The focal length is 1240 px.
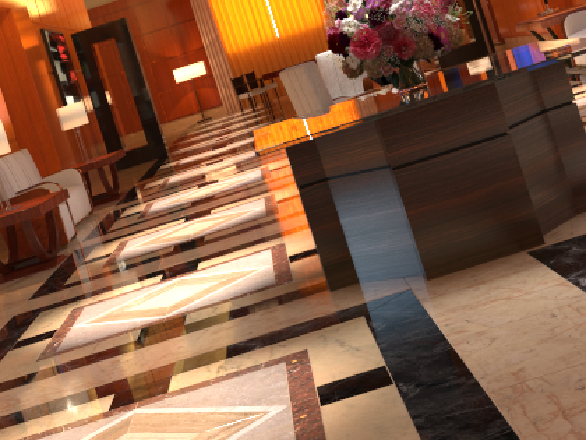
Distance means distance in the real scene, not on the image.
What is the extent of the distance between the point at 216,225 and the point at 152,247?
0.52m

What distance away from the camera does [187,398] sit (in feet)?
15.1

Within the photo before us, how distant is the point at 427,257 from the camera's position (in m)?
5.29

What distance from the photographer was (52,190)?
11629 millimetres

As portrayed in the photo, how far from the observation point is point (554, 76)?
221 inches

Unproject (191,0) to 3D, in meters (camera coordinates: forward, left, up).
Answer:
(32.16, 2.66, 5.76)

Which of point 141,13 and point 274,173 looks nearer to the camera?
point 274,173

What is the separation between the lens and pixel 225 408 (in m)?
4.32

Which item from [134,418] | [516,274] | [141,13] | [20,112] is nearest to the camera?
[134,418]

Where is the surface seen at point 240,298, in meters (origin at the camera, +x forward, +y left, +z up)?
(6.22, 0.26, -0.38)

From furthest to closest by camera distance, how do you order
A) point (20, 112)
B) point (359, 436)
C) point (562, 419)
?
point (20, 112) > point (359, 436) > point (562, 419)

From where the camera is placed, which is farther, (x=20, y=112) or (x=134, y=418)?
(x=20, y=112)

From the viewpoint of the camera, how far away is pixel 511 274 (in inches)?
195

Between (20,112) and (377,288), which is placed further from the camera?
(20,112)

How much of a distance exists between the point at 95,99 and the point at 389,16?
15905 mm

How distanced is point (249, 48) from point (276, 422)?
1139 inches

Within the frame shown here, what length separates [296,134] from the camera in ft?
17.3

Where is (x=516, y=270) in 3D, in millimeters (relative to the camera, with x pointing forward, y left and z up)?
(4993, -882, -192)

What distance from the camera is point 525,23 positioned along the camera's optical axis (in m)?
13.9

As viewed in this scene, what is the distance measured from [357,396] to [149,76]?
29.1 meters

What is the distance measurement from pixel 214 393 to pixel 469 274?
1.25 m

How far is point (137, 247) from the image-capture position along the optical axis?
31.4 feet

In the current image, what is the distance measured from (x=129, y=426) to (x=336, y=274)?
1520 mm
